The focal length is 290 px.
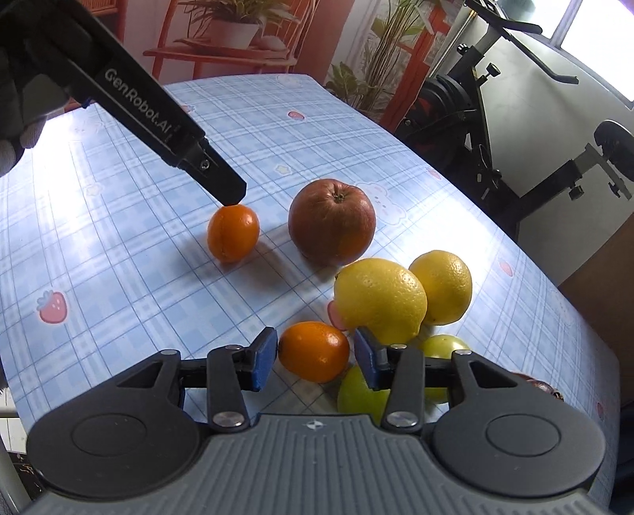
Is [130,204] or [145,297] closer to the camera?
[145,297]

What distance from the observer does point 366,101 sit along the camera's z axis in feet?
3.211

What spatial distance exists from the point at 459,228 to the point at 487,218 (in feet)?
0.321

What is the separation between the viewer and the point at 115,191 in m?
0.216

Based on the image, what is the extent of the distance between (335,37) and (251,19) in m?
0.276

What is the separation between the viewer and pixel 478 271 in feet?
0.967

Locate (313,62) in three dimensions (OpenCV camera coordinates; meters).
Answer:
(0.000, -0.643, 0.809)

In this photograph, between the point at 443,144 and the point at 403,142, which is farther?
the point at 403,142

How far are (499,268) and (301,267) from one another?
9.99 inches

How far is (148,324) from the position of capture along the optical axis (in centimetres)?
16.1

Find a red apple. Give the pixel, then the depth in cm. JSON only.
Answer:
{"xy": [331, 220], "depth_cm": 19.7}

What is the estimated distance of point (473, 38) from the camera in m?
0.977

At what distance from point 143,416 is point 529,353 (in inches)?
13.08

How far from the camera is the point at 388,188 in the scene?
1.107 ft

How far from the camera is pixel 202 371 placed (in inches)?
3.38

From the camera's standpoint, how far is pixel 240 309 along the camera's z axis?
18.8cm

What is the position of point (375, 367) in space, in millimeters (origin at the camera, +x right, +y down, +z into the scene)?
(22, 37, 98)

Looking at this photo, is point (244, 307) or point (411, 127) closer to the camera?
point (244, 307)
